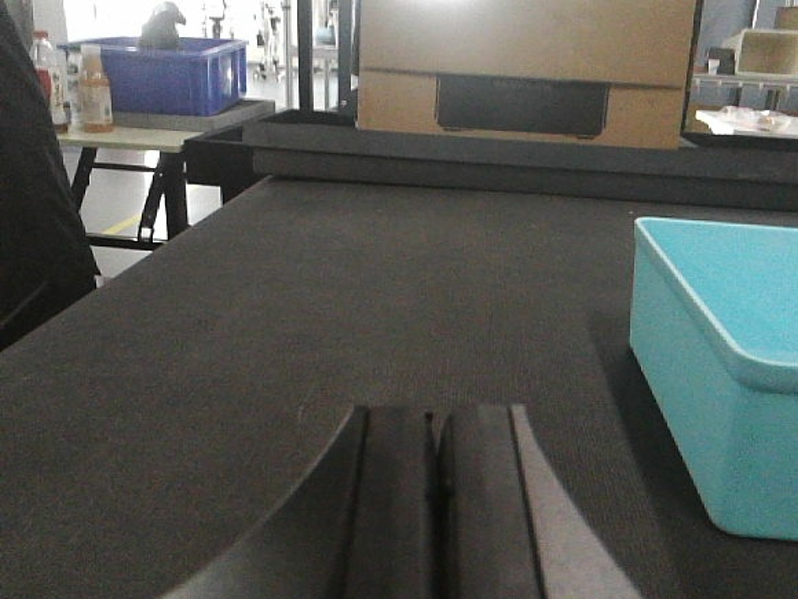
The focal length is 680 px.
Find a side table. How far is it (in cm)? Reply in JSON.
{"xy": [131, 137], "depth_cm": 133.9}
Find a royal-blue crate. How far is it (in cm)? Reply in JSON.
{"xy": [164, 77], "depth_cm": 142.3}
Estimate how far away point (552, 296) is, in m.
0.61
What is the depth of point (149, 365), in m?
0.46
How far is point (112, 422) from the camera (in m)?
0.40
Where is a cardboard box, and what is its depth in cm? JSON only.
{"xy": [524, 59], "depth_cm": 93.7}
